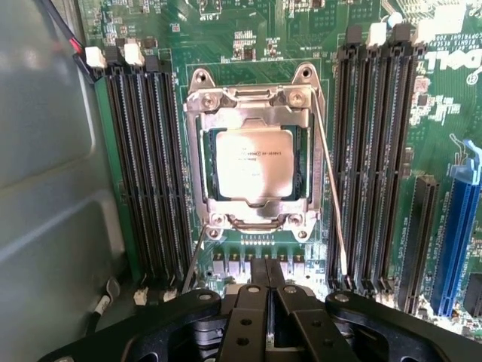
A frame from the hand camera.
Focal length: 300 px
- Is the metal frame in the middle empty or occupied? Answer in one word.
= Occupied
- What's the actual width across the cpu at pixel (256, 162)? I need it in mm. Just the number.
= 44
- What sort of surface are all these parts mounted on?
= They are mounted on a green circuit board next to a grey metal panel.
- Depth reading at the metal-framed socket at pixel (197, 151)? I need it in mm. Just the number.
= 175
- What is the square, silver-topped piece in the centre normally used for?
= Processing a computer's instructions
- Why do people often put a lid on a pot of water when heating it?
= So it boils faster
